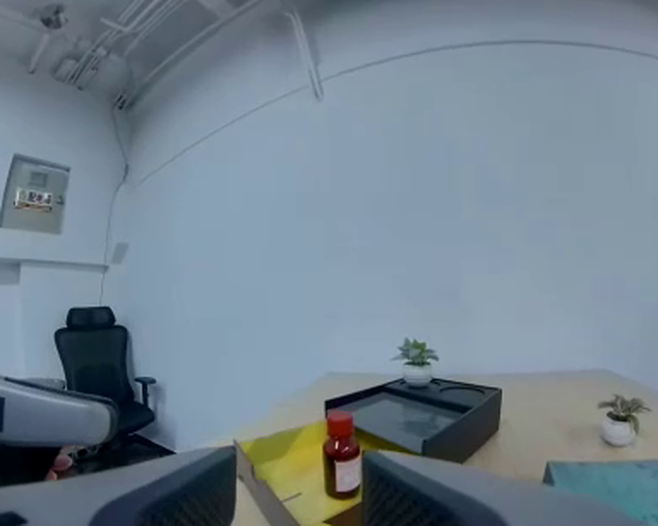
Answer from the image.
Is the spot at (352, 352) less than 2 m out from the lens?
Yep.
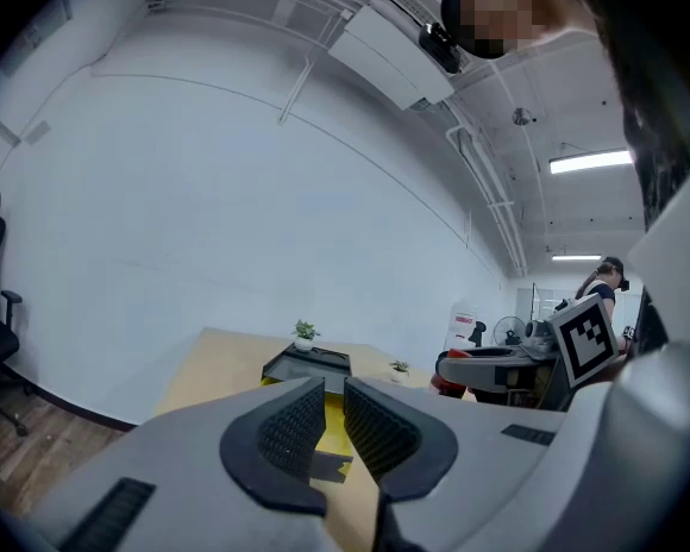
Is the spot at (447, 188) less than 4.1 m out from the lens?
Yep.
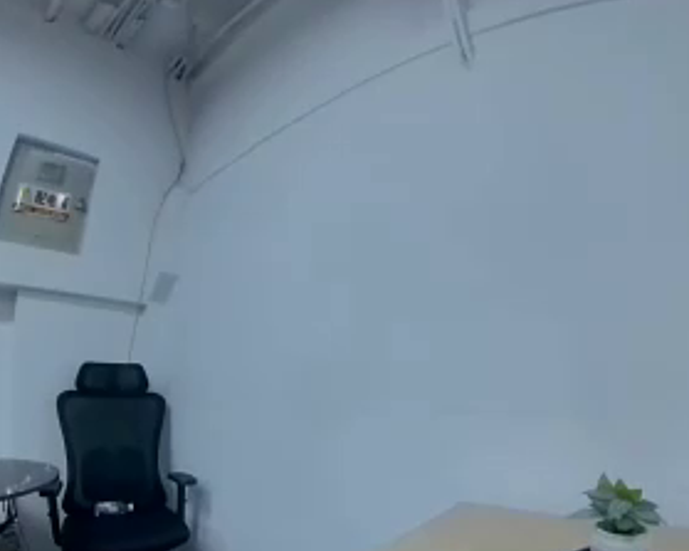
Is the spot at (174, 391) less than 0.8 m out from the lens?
Nope.
